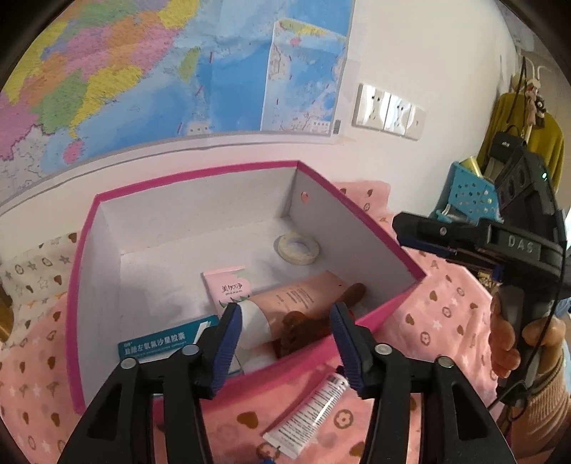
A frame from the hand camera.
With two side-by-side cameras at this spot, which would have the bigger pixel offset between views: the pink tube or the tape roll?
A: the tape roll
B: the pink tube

B

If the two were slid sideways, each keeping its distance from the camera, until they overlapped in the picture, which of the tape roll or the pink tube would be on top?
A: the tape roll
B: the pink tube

B

